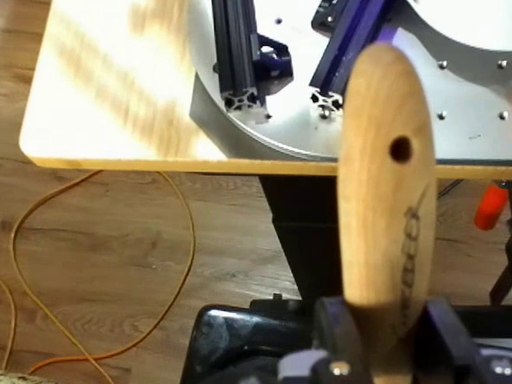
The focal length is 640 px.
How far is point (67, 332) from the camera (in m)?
1.415
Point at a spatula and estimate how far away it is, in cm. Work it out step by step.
Pixel: (385, 218)
Endpoints: (340, 230), (435, 230)
Span in the image = 435 − 340 = 95 px
Real span ≈ 2.3 cm
Distance = focal length × real span ÷ span in the image = 640 × 2.3 ÷ 95 = 15.5 cm
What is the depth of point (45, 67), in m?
0.504
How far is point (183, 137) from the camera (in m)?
0.467
